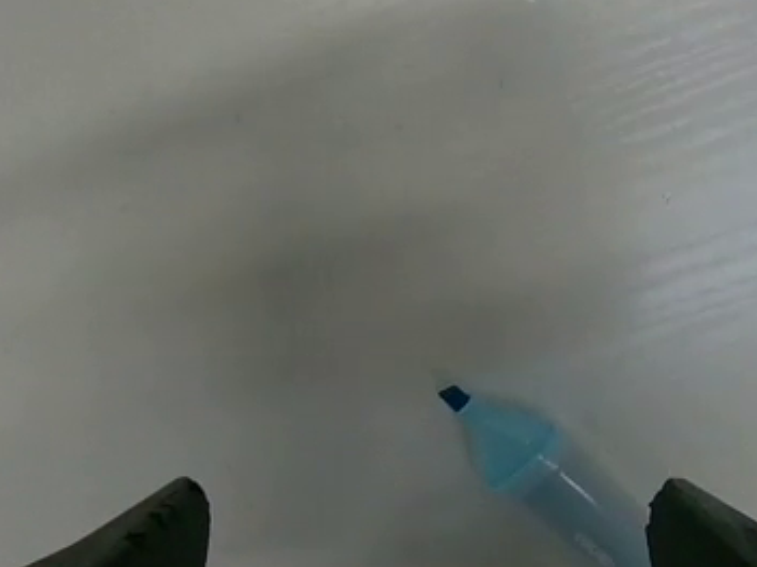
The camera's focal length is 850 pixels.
the pale blue highlighter at pixel (527, 462) forward distance from tips along the approach axis (mm)	41
the pale blue highlighter at pixel (527, 462) L-R distance from jaws (mm; count right as positive)	+24
